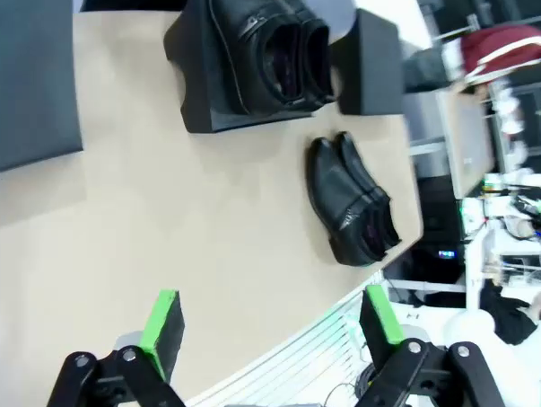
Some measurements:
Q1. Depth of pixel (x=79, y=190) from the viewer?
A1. roughly 35.7 centimeters

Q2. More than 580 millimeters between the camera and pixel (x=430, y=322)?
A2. yes

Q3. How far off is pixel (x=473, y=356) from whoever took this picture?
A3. roughly 8.4 centimeters

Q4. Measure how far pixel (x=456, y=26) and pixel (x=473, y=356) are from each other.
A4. roughly 484.5 centimeters

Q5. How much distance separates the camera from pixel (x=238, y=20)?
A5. roughly 36.9 centimeters

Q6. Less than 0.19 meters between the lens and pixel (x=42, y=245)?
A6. no

